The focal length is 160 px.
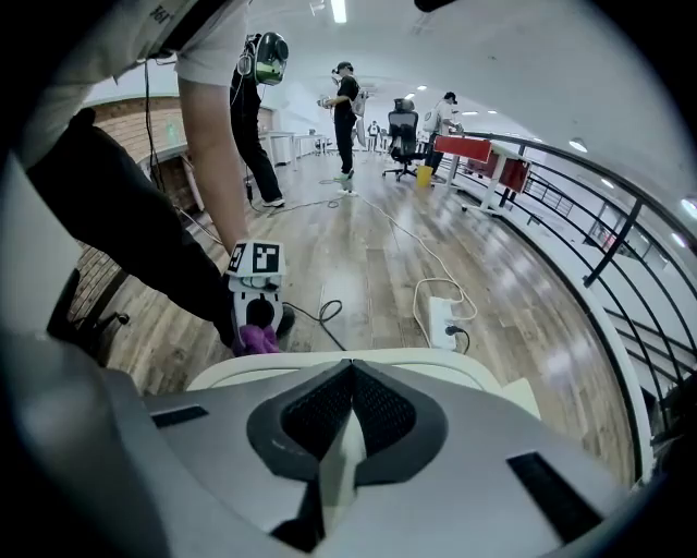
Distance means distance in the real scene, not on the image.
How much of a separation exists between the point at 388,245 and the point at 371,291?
38.8 cm

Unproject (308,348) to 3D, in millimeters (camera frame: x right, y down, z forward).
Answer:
(-144, 226, 518)

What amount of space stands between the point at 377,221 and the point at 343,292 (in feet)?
2.42

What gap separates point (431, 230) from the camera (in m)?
1.14

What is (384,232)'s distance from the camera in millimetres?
1078

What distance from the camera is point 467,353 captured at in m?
0.49

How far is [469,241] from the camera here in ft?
3.49

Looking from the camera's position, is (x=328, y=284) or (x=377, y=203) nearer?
(x=328, y=284)

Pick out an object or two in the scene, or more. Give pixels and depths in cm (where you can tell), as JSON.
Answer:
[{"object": "white power strip", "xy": [443, 320], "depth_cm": 56.6}, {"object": "cloth", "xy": [257, 338], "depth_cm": 23.4}, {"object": "black railing", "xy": [611, 252]}]

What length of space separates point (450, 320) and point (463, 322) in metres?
0.09

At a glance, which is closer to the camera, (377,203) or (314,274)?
(314,274)

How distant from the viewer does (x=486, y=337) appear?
536mm

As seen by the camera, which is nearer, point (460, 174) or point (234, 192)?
point (234, 192)

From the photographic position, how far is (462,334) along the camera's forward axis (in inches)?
21.60

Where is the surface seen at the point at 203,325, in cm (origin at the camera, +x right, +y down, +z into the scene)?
(-62.1, 18.6, 53.7)

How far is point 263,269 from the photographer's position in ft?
0.85

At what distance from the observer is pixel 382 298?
2.229 ft

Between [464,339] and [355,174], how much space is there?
110.02 inches
